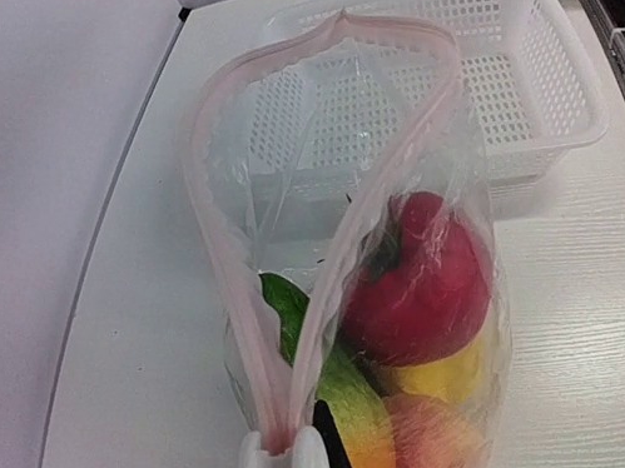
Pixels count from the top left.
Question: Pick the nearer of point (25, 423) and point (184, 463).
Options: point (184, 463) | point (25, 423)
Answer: point (184, 463)

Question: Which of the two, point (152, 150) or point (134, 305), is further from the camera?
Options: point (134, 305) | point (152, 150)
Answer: point (152, 150)

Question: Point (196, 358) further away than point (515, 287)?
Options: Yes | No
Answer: Yes

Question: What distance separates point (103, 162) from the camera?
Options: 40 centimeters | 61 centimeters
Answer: 61 centimeters

